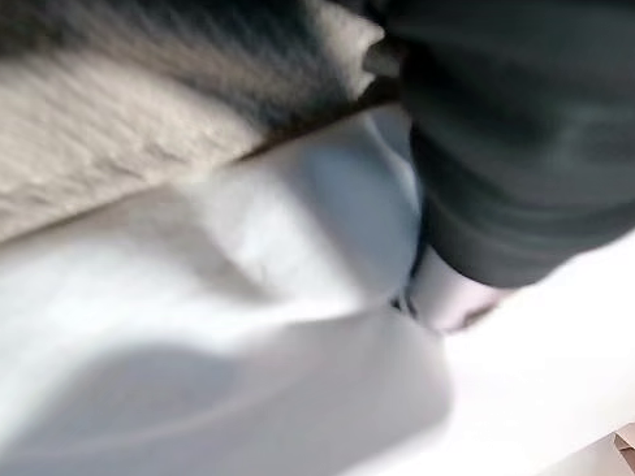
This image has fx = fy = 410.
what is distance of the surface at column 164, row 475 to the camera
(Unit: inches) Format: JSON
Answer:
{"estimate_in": 4.1}
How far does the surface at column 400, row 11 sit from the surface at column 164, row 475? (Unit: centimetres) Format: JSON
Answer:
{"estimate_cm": 12.1}
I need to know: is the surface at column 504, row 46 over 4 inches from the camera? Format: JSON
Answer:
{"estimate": false}
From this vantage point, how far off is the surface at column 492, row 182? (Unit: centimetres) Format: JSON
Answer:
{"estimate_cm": 8.2}
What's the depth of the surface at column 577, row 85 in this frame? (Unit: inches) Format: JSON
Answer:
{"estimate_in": 3.1}
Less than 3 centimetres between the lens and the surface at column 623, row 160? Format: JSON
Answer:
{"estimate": false}
